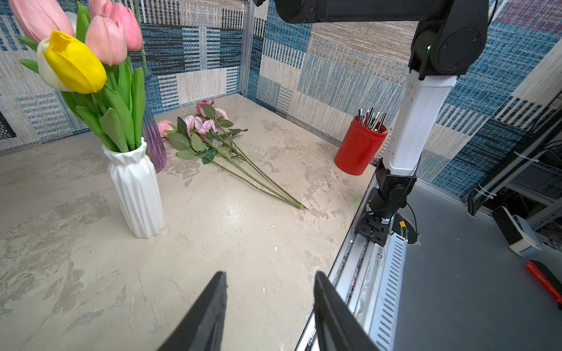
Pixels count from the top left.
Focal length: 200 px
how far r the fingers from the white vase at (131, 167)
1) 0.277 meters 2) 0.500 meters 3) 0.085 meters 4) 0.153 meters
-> 1)
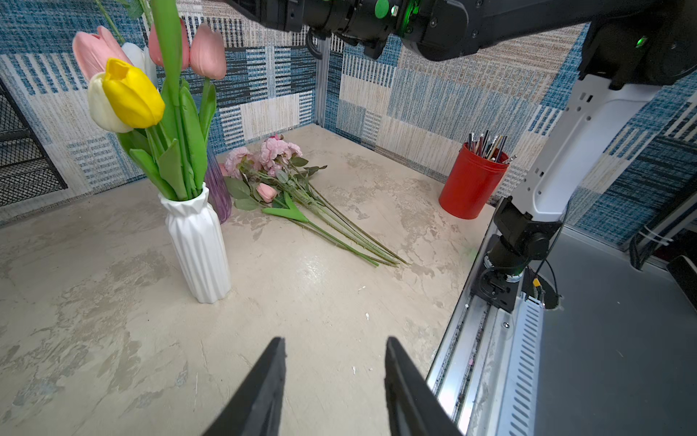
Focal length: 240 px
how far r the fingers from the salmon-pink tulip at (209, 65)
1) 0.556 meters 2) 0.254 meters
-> 2)
